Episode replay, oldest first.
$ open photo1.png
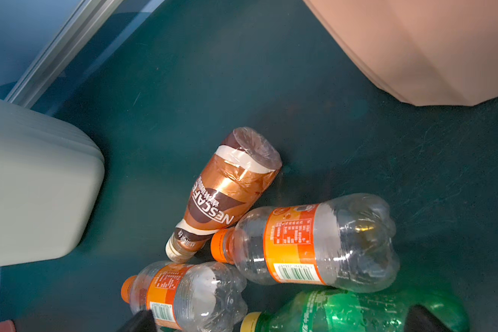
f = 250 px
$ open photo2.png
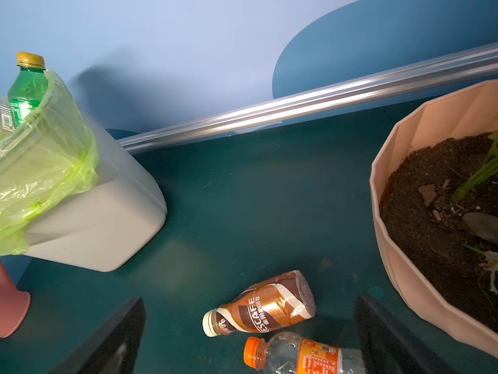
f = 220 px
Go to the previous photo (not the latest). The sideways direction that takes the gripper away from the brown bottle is right.
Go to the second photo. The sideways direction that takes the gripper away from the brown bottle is left.
